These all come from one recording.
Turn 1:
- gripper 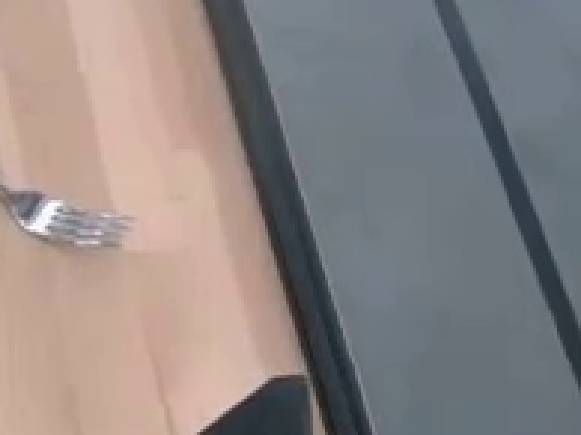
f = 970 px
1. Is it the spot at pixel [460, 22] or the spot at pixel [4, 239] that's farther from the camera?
the spot at pixel [460, 22]
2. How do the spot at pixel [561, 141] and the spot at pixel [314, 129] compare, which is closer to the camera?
the spot at pixel [314, 129]
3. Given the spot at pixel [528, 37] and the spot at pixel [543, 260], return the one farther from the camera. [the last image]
the spot at pixel [528, 37]
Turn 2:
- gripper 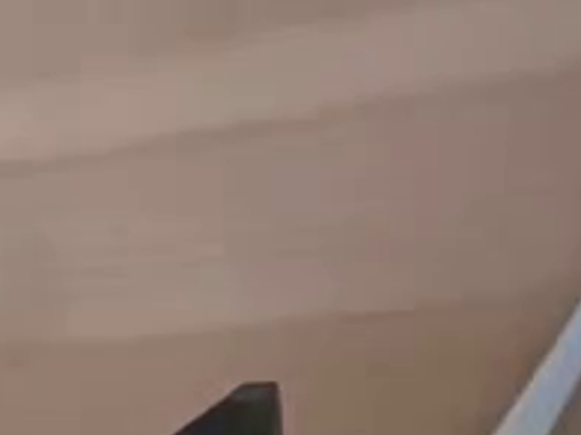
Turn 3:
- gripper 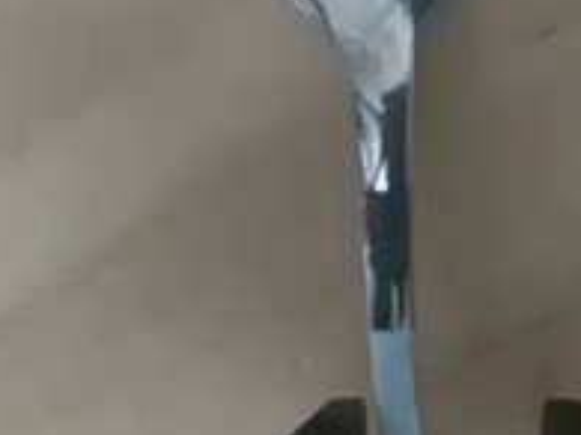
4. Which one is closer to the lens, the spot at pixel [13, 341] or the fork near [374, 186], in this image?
the fork near [374, 186]
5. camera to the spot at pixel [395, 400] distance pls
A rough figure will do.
approximately 0.1 m
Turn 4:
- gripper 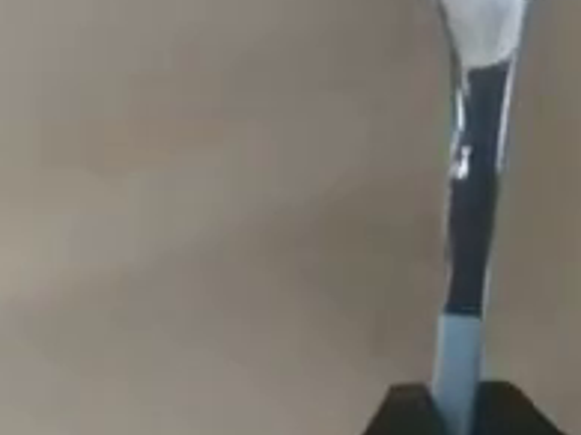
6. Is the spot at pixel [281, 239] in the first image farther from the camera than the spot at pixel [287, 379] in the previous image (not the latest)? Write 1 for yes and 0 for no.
1
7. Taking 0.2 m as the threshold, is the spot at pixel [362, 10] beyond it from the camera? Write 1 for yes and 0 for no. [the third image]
0
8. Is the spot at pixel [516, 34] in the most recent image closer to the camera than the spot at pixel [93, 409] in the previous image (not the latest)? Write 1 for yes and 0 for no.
1
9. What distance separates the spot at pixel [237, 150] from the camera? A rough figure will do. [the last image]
approximately 0.1 m
